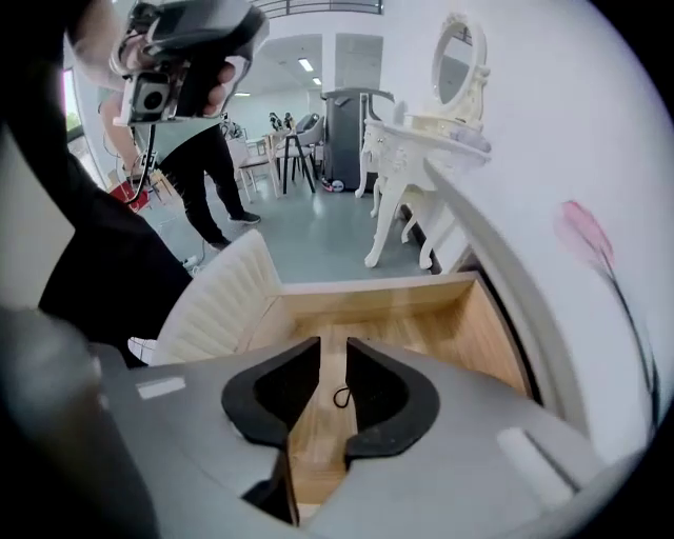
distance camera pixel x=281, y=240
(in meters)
1.165 meters
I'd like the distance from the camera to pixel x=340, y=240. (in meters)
1.171 meters
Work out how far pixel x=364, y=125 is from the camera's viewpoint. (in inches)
45.0 inches
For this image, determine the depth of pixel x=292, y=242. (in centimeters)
115.5 centimeters
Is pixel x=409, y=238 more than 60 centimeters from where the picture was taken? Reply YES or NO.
YES
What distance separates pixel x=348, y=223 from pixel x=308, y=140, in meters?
0.933 meters
